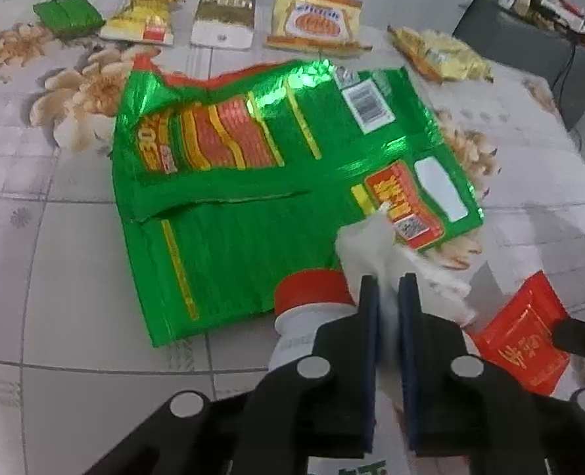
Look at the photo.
<question>what is distance of the big green foil bag near (263, 178) to the camera
Roughly is fine.</question>
<answer>244 millimeters.</answer>
<question>what is distance of the red packet near (523, 334) to the camera
Roughly is fine.</question>
<answer>188 millimeters.</answer>
<question>what is distance of the cluttered grey cabinet near (539, 39) to the camera
Roughly is fine.</question>
<answer>792 millimeters.</answer>
